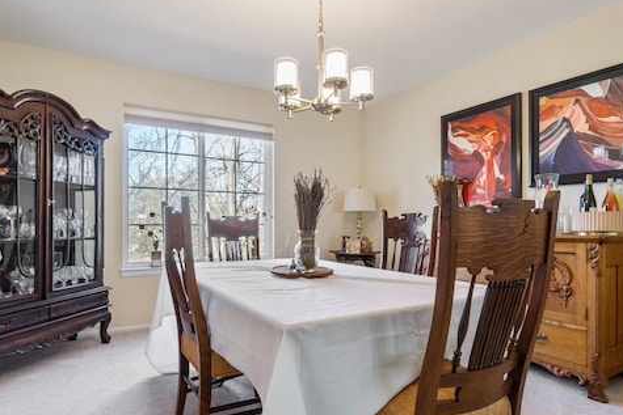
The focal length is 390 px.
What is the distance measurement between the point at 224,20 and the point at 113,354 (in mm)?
2599

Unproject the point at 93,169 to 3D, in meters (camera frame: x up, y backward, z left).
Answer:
(0.31, -3.20, 1.78)

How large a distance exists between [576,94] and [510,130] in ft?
1.73

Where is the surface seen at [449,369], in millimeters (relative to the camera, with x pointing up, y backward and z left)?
(-468, -1122, -394)

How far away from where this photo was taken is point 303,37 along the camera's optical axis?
3101 mm

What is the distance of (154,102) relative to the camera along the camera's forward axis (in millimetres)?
3745

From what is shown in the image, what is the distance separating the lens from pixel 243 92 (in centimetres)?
421

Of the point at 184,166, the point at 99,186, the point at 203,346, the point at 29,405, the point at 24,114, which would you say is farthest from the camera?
the point at 184,166

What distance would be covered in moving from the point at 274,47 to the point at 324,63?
4.84 feet

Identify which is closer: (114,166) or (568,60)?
(568,60)

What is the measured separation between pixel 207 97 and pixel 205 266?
231 centimetres

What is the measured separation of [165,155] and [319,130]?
1.77 metres

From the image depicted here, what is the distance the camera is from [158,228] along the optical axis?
150 inches

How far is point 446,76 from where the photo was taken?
3.95m

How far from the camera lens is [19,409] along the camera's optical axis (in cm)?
204

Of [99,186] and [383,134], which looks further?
[383,134]

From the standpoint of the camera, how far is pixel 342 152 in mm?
4876

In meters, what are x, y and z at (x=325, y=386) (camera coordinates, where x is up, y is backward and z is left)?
(-0.50, -1.07, -0.04)

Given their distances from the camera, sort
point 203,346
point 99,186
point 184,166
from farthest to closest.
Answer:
point 184,166
point 99,186
point 203,346

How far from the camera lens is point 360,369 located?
1.13m

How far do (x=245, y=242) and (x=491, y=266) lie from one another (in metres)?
2.30

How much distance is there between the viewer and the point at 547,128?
3.09 metres

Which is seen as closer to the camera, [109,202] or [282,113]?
[109,202]
